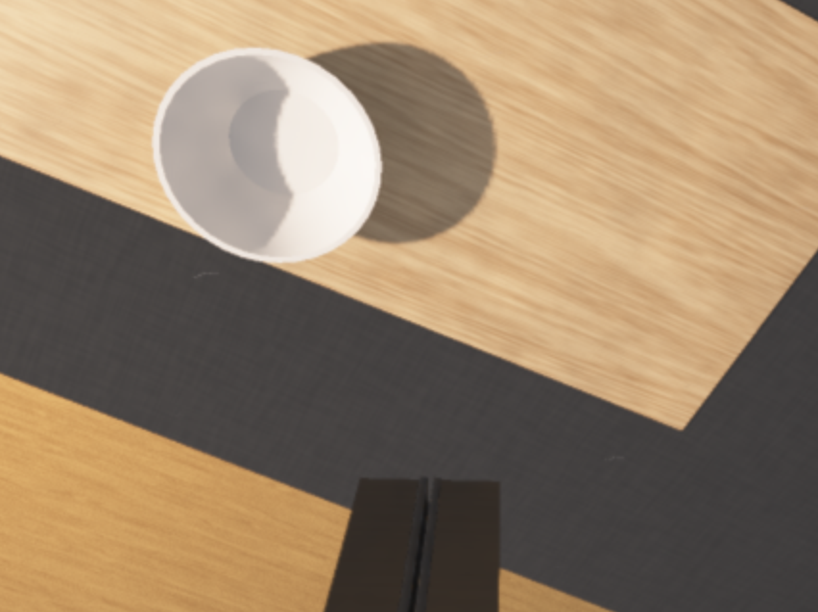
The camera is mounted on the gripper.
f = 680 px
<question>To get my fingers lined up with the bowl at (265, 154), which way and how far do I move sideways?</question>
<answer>left by 11.8 cm</answer>
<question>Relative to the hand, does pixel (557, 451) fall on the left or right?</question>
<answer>right</answer>
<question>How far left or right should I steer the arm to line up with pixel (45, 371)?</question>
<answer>left by 27.6 cm</answer>
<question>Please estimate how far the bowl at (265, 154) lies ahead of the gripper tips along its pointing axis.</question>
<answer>about 27.1 cm</answer>
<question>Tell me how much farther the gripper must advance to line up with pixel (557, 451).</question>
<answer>about 29.0 cm</answer>
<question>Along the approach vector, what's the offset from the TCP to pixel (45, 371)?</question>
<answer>about 27.5 cm</answer>
